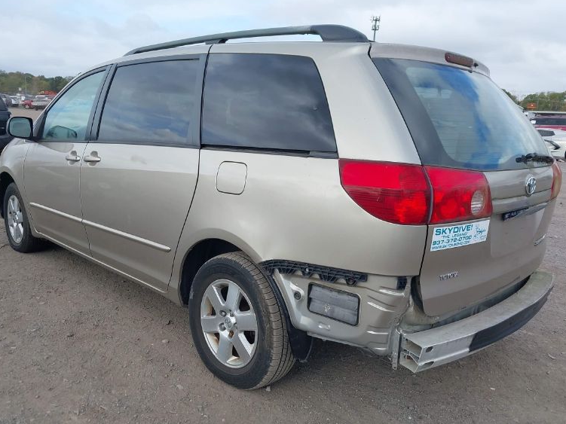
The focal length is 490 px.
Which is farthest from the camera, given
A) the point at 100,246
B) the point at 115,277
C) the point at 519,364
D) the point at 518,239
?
the point at 115,277

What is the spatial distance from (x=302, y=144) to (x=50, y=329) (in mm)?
2248

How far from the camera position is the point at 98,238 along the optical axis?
11.9 ft

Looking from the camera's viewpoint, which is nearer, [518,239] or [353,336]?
[353,336]

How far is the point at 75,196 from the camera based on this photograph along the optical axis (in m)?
3.77

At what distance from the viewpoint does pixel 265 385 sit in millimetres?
2619

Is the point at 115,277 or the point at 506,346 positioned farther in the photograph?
the point at 115,277

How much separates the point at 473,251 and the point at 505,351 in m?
1.34

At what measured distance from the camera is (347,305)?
7.22 feet

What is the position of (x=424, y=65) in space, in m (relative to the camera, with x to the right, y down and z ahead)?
(0.70, -0.73, 2.43)

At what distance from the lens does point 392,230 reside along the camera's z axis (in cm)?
207

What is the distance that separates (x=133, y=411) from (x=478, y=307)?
1.88 meters

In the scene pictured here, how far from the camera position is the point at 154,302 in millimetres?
3855

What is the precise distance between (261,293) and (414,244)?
2.65 ft

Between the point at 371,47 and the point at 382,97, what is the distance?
1.04 ft

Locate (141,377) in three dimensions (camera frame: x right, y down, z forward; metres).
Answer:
(-0.82, 0.96, 2.81)

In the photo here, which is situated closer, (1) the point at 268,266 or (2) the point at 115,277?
(1) the point at 268,266

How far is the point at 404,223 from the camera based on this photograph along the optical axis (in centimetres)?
207

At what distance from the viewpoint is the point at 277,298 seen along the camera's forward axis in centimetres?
244

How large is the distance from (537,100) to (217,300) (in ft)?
278

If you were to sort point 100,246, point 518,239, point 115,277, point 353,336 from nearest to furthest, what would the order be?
point 353,336 < point 518,239 < point 100,246 < point 115,277

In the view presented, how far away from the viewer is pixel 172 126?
305 cm

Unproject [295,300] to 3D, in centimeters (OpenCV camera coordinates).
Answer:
(6, 43, 236)
